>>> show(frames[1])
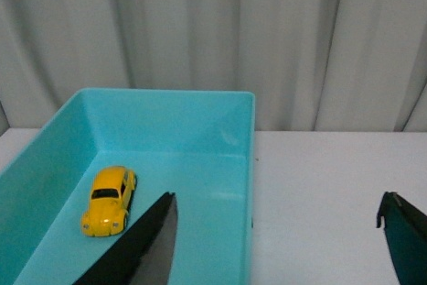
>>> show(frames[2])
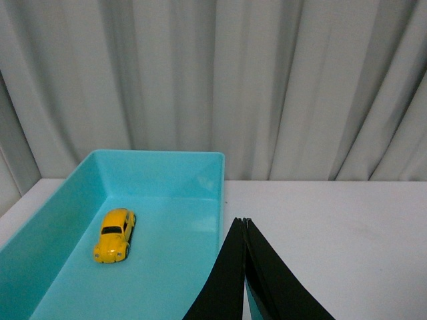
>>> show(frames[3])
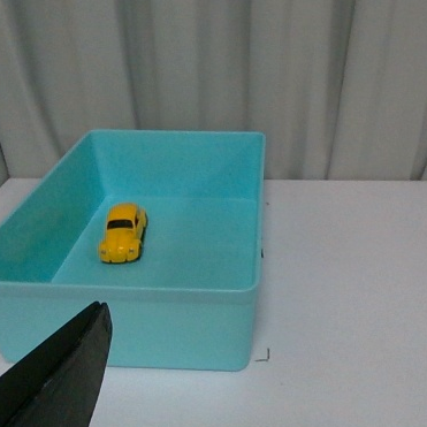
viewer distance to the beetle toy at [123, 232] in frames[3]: 0.522m.
